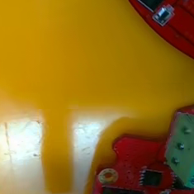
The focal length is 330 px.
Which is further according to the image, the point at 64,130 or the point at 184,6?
the point at 64,130

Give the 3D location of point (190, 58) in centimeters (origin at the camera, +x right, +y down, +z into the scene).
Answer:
(2.6, -1.1, 8.7)

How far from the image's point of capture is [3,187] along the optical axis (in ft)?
0.371

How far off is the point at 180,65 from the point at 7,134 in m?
0.056

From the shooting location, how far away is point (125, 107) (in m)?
0.096

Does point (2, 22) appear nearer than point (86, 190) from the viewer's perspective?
Yes

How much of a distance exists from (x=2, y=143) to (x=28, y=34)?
38 mm

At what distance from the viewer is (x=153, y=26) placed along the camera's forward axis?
8.0cm

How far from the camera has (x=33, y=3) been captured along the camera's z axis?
79 millimetres

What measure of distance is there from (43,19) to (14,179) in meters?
0.057

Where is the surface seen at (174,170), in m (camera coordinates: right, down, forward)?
(0.023, 0.021, 0.096)

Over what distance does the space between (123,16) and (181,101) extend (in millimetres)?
32

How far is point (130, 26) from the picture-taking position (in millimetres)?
83

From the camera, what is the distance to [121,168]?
0.103 meters

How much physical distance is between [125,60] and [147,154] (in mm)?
32

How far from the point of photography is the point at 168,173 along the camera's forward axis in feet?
0.337

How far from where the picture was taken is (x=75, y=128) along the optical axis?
0.100 meters

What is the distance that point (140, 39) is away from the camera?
0.084 m

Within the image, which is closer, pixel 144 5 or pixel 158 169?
pixel 144 5

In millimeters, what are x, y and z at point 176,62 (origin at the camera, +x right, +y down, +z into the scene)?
(22, -10, 88)
